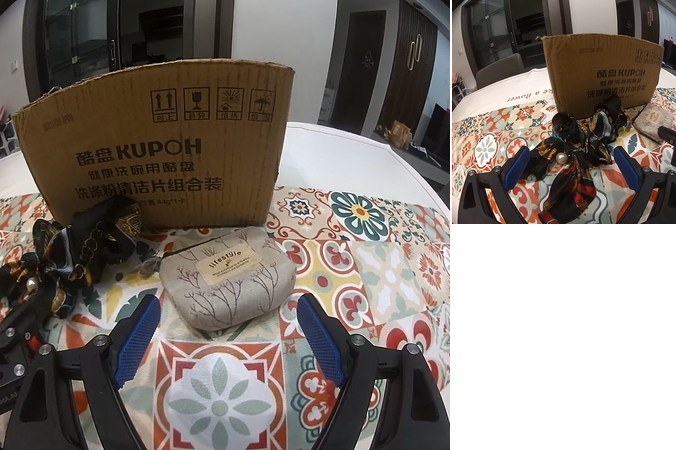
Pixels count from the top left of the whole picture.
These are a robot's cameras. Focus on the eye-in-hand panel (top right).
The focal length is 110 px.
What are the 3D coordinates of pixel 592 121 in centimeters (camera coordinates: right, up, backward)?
(3.6, -1.1, -13.1)

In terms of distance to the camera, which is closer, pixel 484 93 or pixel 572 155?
pixel 572 155

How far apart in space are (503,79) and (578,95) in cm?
52.6

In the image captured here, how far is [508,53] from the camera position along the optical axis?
222.9 cm

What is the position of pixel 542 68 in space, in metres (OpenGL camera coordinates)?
(-0.108, 0.219, -0.496)

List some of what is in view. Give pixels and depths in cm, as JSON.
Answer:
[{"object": "black patterned silk scarf", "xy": [573, 155], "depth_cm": 13.6}, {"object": "brown KUPOH cardboard box", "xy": [604, 72], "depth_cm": 14.2}, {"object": "pearl bead", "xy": [561, 158], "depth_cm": 13.7}, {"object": "table", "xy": [496, 92], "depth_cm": 39.5}]

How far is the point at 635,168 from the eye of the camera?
0.200ft

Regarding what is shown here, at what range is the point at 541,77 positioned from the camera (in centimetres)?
40.6

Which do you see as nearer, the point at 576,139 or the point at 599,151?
the point at 599,151

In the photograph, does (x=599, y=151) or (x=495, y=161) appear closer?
(x=599, y=151)

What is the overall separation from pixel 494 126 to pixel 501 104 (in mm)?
95

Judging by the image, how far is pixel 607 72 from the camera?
14.2 centimetres

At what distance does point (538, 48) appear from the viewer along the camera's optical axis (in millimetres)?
2676

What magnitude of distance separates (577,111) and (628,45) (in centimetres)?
14.2

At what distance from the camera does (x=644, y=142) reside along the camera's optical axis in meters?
0.14

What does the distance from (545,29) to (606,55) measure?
11.474 feet

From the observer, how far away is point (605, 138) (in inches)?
4.97

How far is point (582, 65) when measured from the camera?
13.2 centimetres
